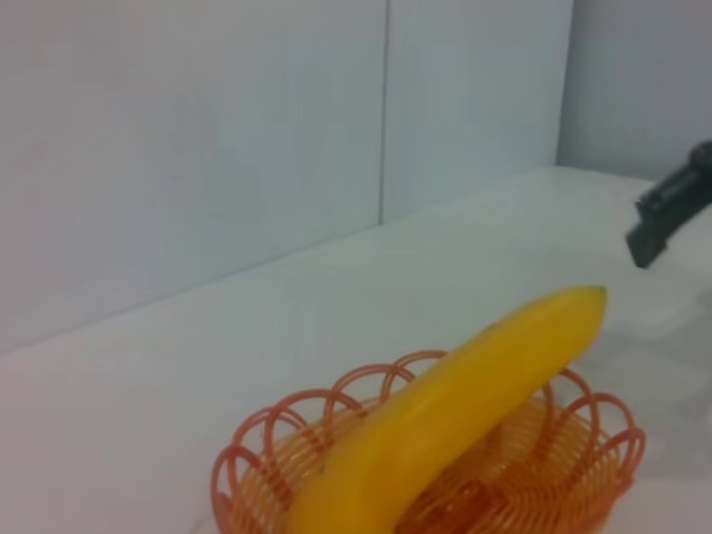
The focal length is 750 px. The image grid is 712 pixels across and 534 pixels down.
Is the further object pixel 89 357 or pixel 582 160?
pixel 582 160

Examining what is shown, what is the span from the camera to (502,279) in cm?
57.8

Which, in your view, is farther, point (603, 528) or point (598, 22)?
point (598, 22)

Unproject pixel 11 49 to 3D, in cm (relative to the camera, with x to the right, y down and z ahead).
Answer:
(-18.0, -11.4, 39.0)

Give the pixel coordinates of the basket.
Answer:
(255, 450)

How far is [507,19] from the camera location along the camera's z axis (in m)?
0.746

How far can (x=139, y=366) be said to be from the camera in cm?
43.9

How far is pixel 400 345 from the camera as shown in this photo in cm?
47.1

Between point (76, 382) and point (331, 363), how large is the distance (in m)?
0.145

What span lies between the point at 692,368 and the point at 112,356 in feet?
1.133

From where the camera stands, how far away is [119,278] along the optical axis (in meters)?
0.491

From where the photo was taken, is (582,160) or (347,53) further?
(582,160)

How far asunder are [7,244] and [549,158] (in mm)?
662

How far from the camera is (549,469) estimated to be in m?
0.340

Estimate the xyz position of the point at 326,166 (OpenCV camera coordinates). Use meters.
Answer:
(-0.024, -0.082, 0.608)

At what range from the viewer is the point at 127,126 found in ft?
1.495

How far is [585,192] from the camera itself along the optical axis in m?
0.833

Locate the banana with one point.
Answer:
(451, 407)

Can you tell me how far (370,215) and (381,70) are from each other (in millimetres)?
129
